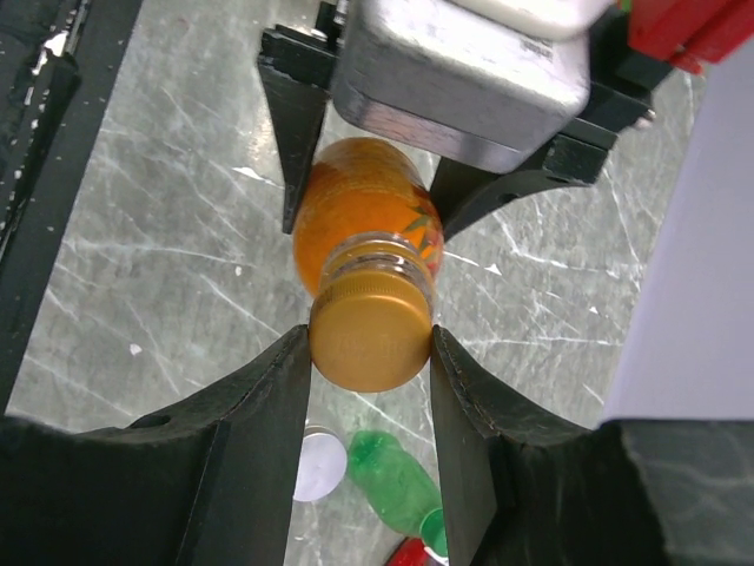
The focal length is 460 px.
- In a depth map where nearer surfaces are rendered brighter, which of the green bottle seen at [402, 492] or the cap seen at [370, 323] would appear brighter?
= the cap
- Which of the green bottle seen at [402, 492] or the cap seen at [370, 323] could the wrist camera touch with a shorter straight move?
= the cap
